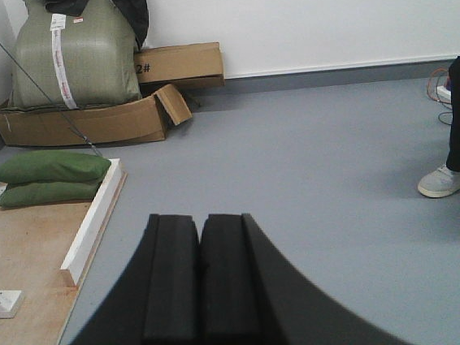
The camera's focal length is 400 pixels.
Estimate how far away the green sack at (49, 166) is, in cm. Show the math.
Real size ≈ 12.7 cm
Endpoints: (49, 150), (50, 180)
Apparent size = sqrt((50 - 49)^2 + (180 - 150)^2) = 30 px
Distance from the camera = focal length * real size / apparent size = 400 * 12.7 / 30 = 169.3 cm
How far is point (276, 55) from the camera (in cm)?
241.3
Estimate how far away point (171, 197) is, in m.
1.67
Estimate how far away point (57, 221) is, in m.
1.59
